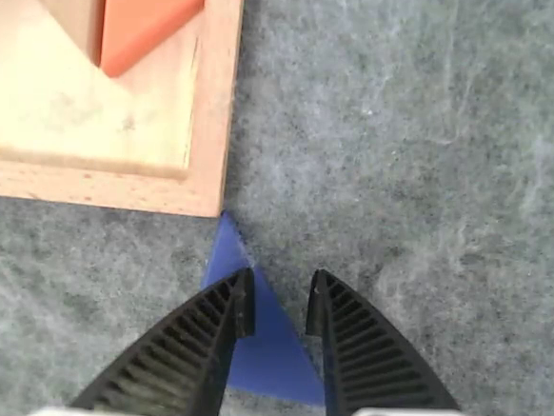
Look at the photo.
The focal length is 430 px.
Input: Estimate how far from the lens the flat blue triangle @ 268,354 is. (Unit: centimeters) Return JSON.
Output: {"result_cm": 12.8}
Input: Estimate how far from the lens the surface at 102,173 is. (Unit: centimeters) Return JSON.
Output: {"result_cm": 12.3}
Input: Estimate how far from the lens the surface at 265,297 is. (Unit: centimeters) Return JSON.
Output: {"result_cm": 13.3}
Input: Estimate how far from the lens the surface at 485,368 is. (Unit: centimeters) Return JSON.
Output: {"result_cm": 14.2}
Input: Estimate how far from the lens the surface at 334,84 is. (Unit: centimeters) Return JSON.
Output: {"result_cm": 13.6}
